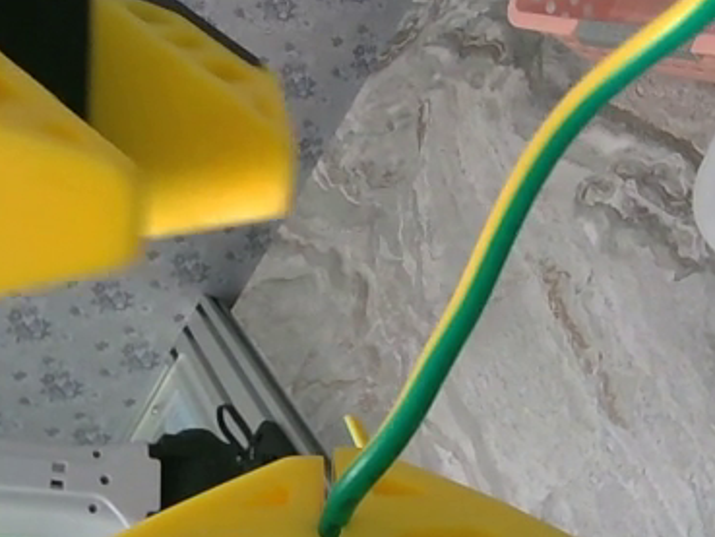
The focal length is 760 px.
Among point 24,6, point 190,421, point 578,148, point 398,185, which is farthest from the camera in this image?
point 190,421

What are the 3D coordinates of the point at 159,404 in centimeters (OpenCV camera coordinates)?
(-21.7, 14.8, 83.3)

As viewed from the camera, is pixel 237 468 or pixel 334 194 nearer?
pixel 237 468

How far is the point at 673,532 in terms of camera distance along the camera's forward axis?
1.338ft

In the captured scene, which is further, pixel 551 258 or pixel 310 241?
pixel 310 241

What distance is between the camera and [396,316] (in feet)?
1.99

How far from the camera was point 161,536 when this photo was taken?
73mm

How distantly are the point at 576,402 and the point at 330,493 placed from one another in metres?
0.42

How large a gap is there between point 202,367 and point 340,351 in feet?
0.70

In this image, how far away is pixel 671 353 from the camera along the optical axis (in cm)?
43.5

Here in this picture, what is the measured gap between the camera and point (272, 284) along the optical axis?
0.75 meters

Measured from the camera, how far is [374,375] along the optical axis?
604mm

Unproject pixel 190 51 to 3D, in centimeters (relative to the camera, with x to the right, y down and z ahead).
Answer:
(-3.5, -4.5, 15.2)

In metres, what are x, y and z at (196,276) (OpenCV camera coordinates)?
(-0.177, 0.008, 0.829)

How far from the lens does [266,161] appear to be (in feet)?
0.45

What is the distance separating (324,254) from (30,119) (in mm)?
601

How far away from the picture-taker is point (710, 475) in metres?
0.40

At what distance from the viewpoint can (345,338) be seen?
2.107 ft

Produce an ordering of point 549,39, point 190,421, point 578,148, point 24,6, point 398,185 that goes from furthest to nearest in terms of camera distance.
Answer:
point 190,421 > point 398,185 > point 549,39 > point 578,148 > point 24,6

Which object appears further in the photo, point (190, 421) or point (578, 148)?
point (190, 421)

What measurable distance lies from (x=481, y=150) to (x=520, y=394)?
0.646 ft

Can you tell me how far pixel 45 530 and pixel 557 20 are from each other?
0.44 m

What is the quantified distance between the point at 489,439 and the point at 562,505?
0.07m
